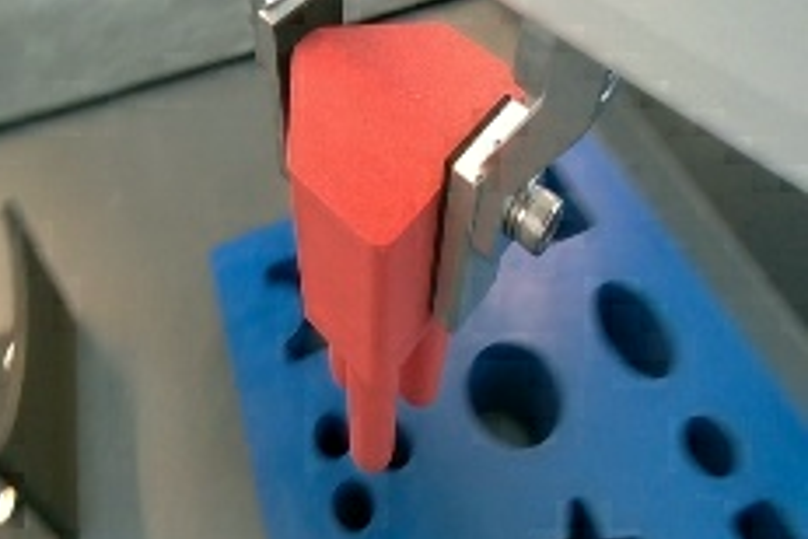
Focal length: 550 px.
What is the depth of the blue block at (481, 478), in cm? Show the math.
Physical size ≈ 23.0 cm
Endpoints: (268, 524), (795, 411)
Size in pixels = sqrt((795 - 268)^2 + (524 - 411)^2) = 539 px
Depth = focal length * physical size / size in pixels = 550 * 23.0 / 539 = 23.5 cm
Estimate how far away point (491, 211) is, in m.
0.114
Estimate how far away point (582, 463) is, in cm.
22.9
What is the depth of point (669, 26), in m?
0.066
